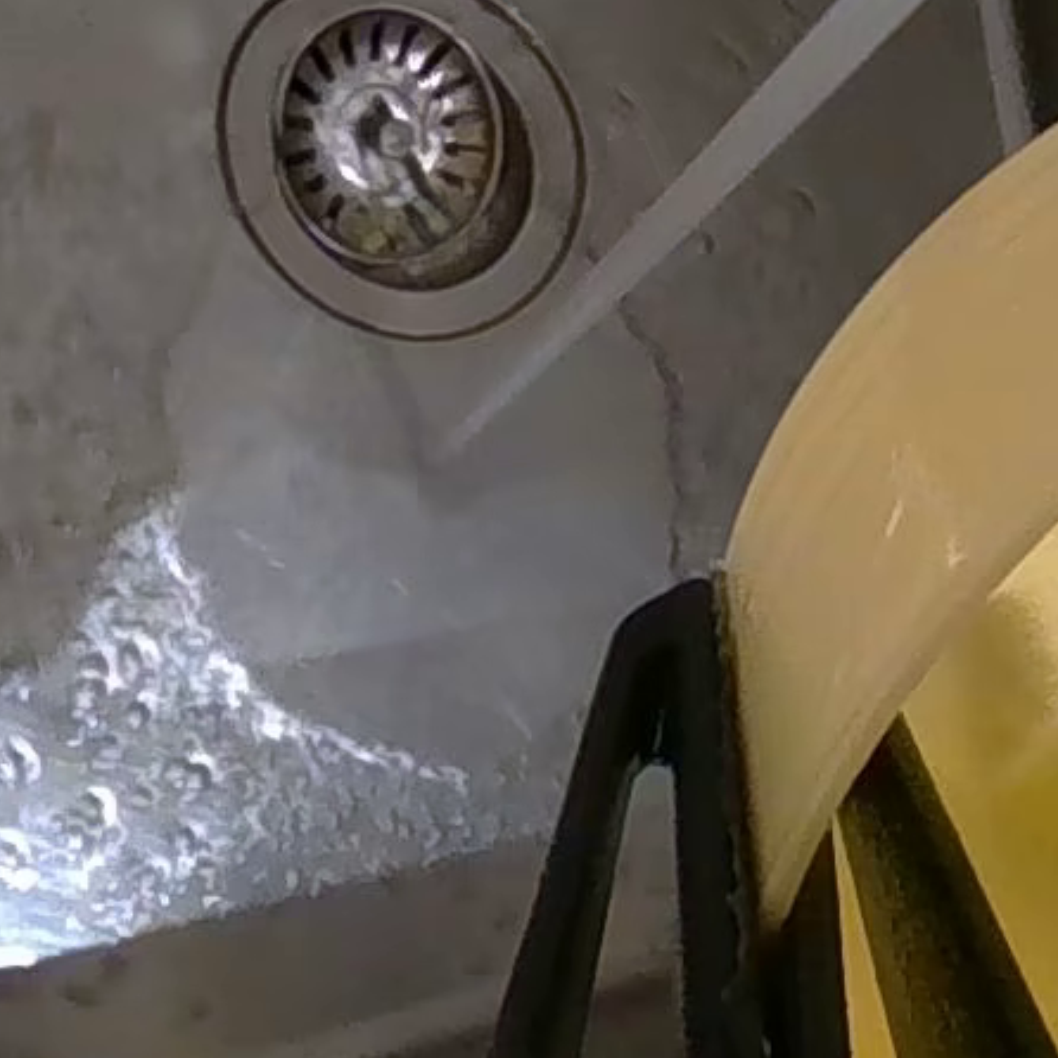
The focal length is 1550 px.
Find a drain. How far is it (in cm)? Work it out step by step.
Location: (394, 105)
Edges: (260, 9), (539, 287)
Apparent size = √((539 - 260)² + (287 - 9)²) = 394 px
Physical size ≈ 11.7 cm
Distance = focal length · physical size / apparent size = 1550 · 11.7 / 394 = 46.0 cm
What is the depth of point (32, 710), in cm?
42.6
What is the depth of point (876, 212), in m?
0.538
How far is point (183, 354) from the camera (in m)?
0.448
